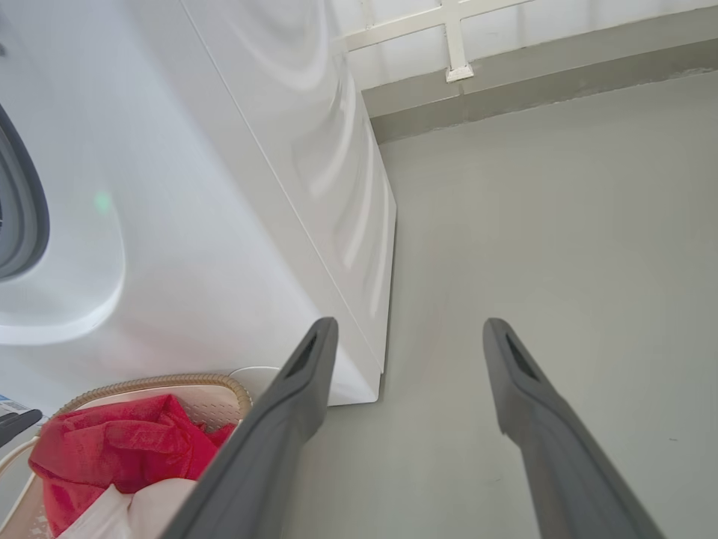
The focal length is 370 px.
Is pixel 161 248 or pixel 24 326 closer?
pixel 161 248

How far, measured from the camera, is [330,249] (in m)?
0.369

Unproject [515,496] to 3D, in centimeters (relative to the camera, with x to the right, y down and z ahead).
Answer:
(15.5, 22.7, 34.8)

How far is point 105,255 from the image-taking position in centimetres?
32.9

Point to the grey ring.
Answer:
(24, 201)

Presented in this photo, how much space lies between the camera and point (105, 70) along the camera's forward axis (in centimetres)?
19.7

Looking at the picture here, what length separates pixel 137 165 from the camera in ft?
0.781

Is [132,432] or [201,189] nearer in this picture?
[201,189]

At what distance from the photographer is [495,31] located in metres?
0.925

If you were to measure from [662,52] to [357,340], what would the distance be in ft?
3.046

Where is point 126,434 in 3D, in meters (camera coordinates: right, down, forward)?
(-0.223, 0.159, 0.371)

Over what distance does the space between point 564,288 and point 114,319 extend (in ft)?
1.755

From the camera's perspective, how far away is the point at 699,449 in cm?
31.3

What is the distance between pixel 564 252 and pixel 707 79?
0.607m

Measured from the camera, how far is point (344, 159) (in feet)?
1.484

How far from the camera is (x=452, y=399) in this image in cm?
44.2

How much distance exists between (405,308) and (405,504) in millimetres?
263

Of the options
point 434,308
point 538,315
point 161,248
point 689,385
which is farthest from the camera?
point 434,308
